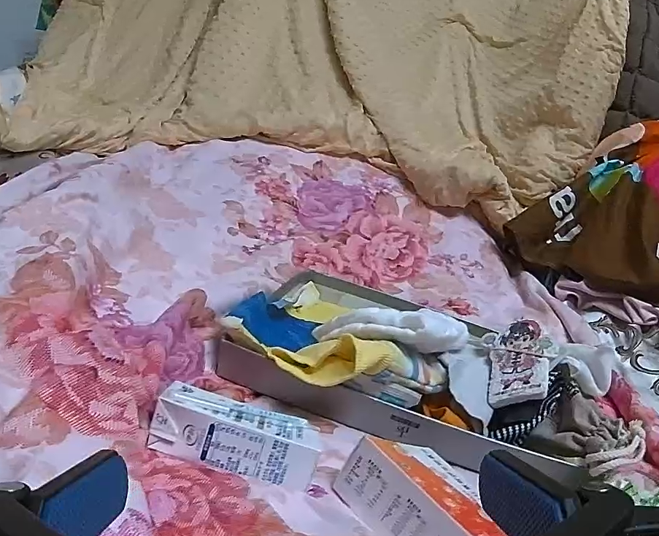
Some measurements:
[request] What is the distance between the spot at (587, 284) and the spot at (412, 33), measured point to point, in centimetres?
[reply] about 66.5 centimetres
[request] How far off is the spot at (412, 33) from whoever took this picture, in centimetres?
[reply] about 111.7 centimetres
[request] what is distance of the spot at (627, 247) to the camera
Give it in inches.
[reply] about 29.4 inches
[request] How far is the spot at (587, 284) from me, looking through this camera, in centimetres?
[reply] about 78.5 centimetres
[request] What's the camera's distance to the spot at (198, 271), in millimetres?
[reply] about 608 millimetres
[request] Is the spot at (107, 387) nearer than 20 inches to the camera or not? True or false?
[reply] true
